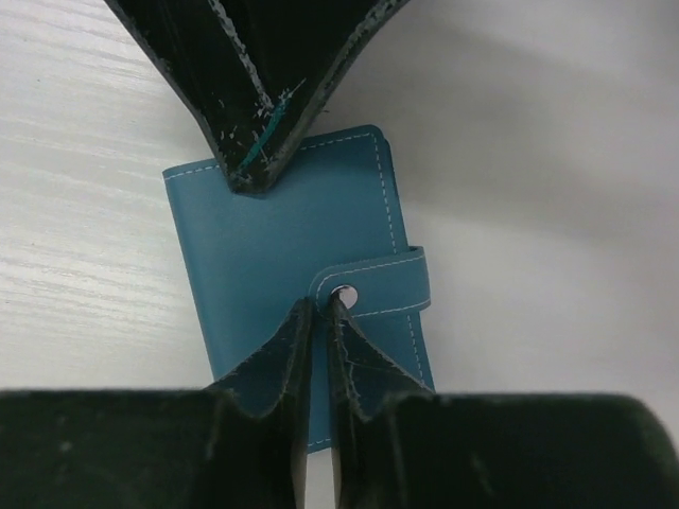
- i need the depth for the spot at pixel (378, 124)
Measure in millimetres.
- Looks like 171 millimetres.
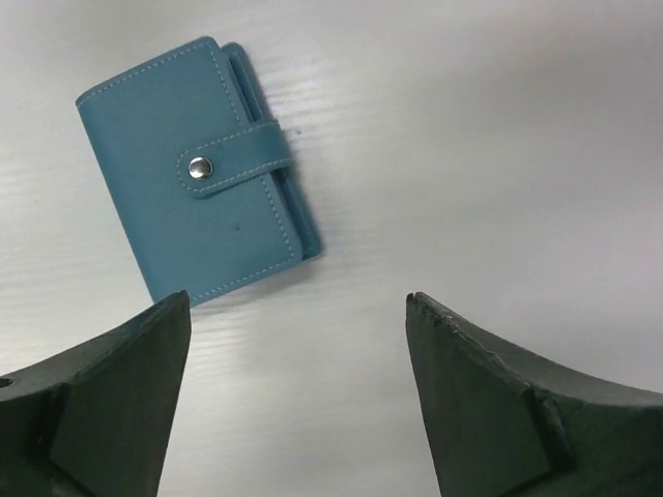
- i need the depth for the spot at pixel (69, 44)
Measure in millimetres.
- Looks like 205 millimetres.
